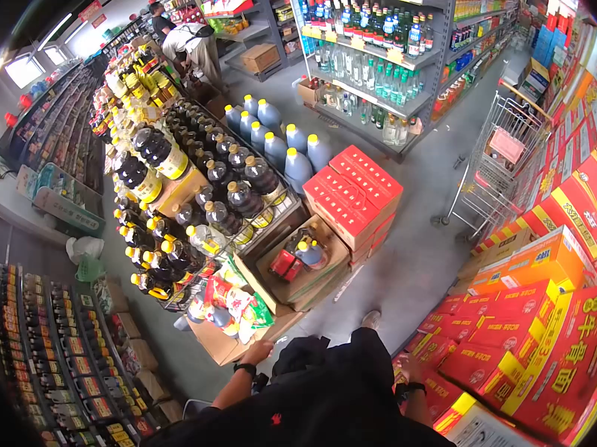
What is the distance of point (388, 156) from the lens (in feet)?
6.005

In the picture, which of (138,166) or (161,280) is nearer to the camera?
(138,166)

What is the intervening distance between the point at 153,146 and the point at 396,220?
168.3cm

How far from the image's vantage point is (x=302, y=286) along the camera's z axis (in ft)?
3.228

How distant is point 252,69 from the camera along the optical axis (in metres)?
2.492

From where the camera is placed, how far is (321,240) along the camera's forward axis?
1.055 metres

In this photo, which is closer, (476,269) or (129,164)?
(129,164)

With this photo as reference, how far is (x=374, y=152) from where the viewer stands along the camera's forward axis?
1.974 meters

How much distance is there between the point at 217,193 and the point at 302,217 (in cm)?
42.6

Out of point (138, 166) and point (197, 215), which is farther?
point (197, 215)

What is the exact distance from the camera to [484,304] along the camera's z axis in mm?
795

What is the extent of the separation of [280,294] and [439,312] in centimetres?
107.2

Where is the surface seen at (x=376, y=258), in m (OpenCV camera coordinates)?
(0.580, 0.262, 1.644)

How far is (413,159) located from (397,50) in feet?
3.585

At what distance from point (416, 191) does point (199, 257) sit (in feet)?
5.543

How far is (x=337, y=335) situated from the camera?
137.2 centimetres

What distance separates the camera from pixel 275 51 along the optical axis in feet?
8.093

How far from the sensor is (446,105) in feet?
5.279

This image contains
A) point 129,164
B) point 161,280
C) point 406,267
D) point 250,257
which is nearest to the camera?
point 129,164

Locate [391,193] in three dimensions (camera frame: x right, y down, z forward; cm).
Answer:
(36.3, -11.8, 84.5)

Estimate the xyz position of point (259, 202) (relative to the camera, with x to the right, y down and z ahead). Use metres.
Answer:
(-0.151, -0.081, 0.885)

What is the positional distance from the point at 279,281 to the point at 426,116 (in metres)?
1.740

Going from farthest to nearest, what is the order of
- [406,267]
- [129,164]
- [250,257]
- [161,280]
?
[406,267] → [250,257] → [161,280] → [129,164]
